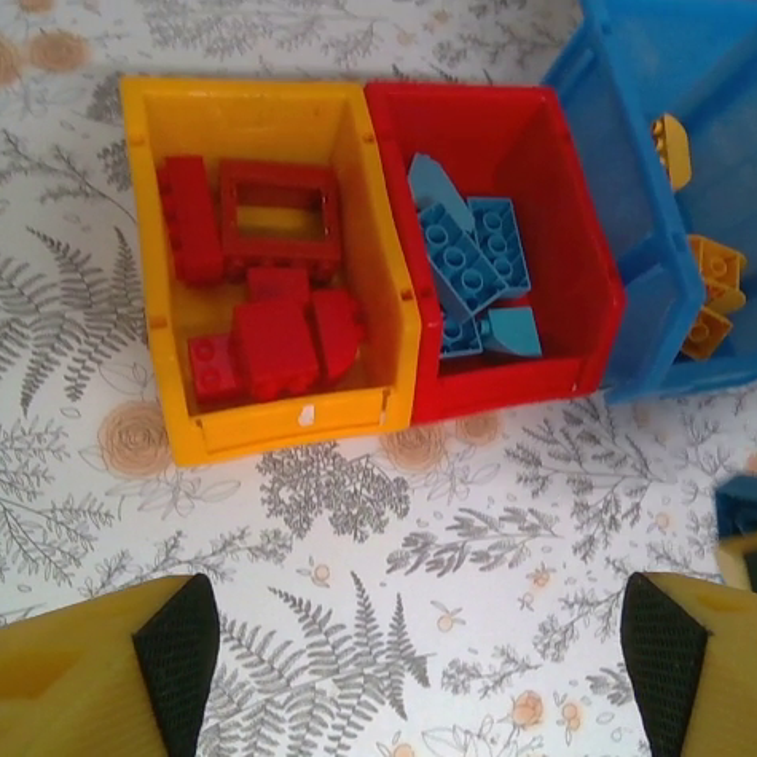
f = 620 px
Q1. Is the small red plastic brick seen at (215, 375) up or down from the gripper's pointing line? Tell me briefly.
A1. It's down.

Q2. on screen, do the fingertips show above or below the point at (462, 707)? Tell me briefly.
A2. In the photo, the fingertips are above the point at (462, 707).

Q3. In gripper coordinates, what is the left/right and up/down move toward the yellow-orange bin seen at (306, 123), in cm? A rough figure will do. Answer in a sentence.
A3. It's 6 centimeters left and 5 centimeters up in the gripper's frame.

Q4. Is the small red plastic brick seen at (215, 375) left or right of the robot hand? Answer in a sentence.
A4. The side of the gripper that the small red plastic brick seen at (215, 375) is on is the left.

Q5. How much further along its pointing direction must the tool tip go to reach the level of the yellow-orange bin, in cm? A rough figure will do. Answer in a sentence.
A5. The along-axis distance from the fingertips to the yellow-orange bin works out to 29 centimeters.

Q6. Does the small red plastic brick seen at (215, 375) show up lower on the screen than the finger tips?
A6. No.

